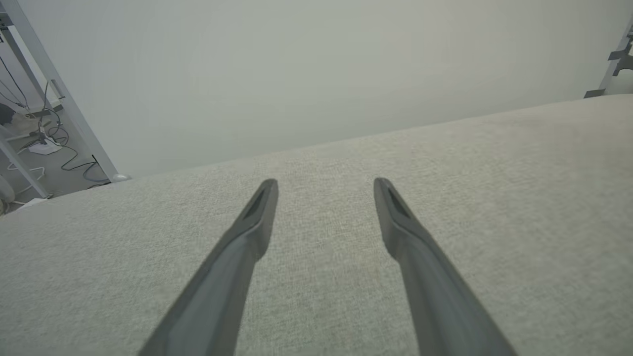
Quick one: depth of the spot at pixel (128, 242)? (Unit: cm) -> 17.2 centimeters
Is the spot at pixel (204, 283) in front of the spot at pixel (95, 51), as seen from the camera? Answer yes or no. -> yes
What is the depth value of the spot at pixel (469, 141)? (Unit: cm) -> 23.9 centimeters
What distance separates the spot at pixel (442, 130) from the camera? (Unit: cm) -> 27.0 centimeters
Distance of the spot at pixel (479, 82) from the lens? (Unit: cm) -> 48.2 centimeters
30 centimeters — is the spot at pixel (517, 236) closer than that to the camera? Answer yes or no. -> yes
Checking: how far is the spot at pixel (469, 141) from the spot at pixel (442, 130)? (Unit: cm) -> 3.6 centimeters
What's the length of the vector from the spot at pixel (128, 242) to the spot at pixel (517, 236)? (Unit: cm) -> 25.8 centimeters
